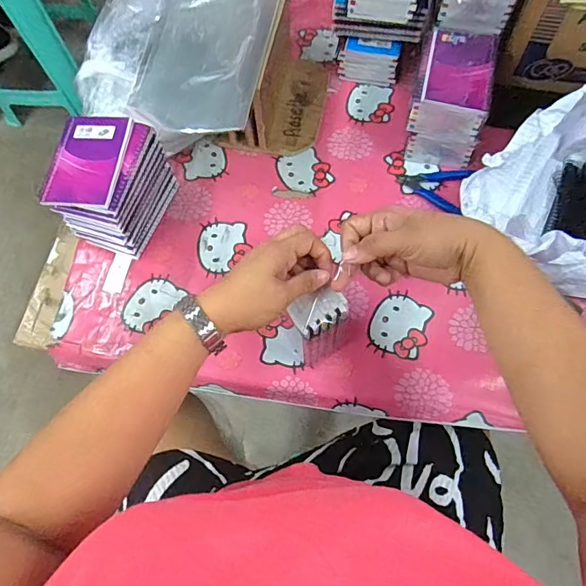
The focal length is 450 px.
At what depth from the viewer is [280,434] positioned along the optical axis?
3.961 ft

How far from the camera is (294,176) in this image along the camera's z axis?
2.178 feet

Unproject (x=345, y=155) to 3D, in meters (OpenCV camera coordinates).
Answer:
(0.078, -0.205, 0.672)

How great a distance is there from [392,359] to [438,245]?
0.708ft

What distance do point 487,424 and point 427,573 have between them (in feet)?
1.133

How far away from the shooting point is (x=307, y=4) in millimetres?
779

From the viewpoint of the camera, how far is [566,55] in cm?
63.2

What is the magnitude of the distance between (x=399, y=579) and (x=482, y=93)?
56.6 cm

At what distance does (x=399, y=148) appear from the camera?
0.670 m

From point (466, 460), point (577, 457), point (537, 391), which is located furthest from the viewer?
point (466, 460)

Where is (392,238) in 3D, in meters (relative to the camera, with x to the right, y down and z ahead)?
(0.085, -0.047, 0.386)

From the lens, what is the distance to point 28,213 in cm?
146.1

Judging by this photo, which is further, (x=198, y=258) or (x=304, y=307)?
(x=198, y=258)

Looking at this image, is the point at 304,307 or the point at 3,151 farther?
the point at 3,151

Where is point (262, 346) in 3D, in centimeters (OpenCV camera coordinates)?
(-3.9, 6.8, 56.9)

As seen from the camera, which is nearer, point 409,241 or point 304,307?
point 409,241

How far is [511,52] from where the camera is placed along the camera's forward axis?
25.67 inches

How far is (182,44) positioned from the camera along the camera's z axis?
2.019 ft

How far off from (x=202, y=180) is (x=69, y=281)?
23.1 cm

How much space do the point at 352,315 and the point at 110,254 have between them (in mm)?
341

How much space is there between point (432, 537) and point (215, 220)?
493 mm

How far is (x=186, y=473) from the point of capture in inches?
23.56

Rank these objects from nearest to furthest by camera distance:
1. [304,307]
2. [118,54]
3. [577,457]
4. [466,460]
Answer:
[577,457]
[304,307]
[466,460]
[118,54]
